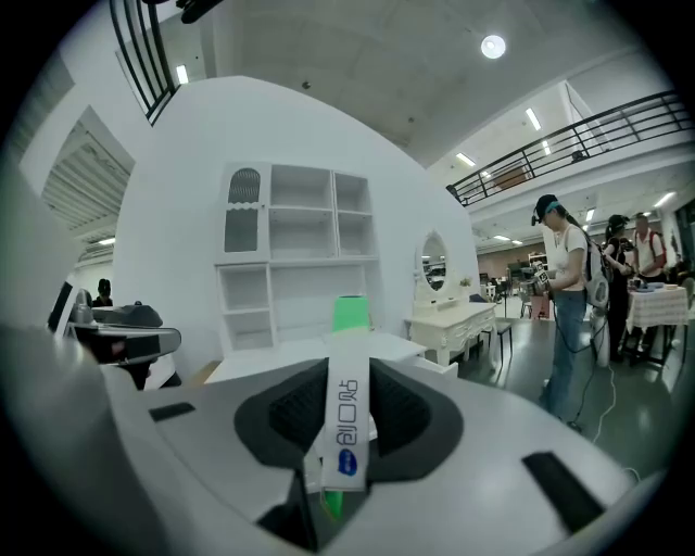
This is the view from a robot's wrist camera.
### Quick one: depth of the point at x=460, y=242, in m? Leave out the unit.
1.972

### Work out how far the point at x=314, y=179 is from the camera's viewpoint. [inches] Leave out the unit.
43.5

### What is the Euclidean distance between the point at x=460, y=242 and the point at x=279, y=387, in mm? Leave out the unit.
2508

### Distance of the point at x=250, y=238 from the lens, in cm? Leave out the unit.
81.5

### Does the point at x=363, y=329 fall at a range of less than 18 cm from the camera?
Yes

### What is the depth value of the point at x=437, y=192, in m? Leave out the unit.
1.879

